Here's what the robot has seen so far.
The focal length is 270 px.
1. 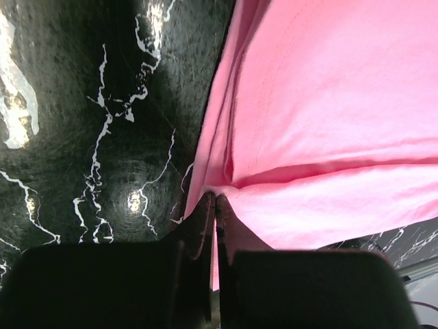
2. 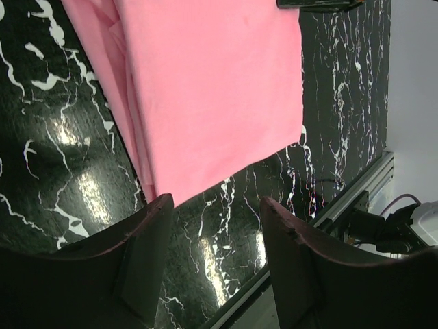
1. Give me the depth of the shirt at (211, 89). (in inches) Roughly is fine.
Its depth is about 10 inches.
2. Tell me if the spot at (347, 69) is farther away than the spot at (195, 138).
yes
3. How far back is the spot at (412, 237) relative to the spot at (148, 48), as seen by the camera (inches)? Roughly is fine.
11 inches, approximately.
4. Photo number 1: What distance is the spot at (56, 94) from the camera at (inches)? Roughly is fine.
Looks like 4 inches.
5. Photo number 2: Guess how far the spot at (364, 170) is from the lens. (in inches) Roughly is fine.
Looks like 25 inches.
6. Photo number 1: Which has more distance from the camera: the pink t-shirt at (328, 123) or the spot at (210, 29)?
The pink t-shirt at (328, 123) lies farther out.
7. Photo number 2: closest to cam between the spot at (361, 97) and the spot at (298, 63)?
The spot at (298, 63) is closest.
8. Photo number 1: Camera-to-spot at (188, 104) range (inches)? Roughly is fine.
5 inches.
